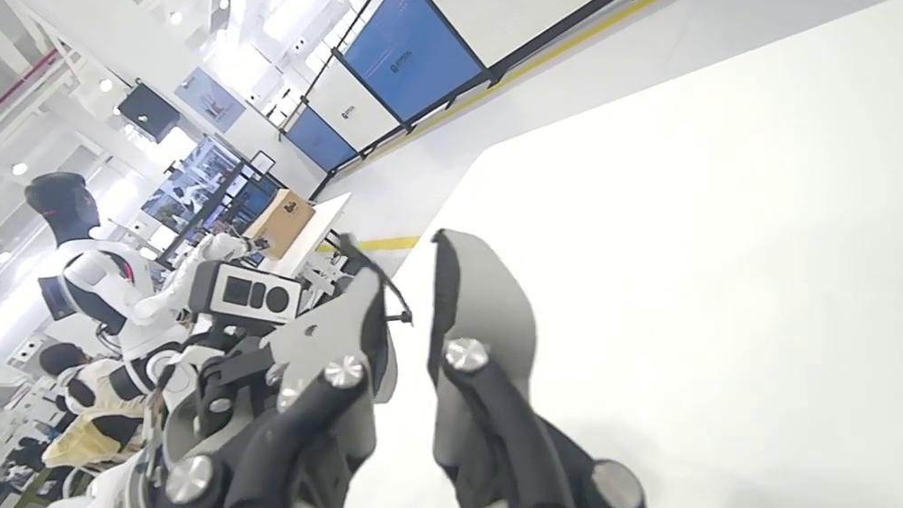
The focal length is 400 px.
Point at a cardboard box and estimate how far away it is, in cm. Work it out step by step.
Location: (287, 214)
Edges: (266, 240), (301, 199)
Size in the image = √((301 − 266)² + (240 − 199)²) = 54 px
Actual size ≈ 25.1 cm
Distance from the camera = focal length × actual size / size in the image = 400 × 25.1 / 54 = 185.9 cm
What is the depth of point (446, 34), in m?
3.09
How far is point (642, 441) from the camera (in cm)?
25.1
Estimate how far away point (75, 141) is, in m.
4.36
